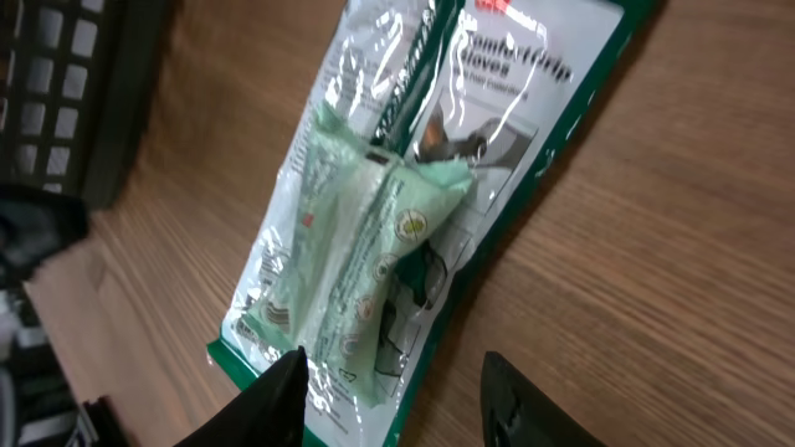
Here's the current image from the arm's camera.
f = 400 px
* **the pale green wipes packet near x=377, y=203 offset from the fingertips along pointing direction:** 7 cm
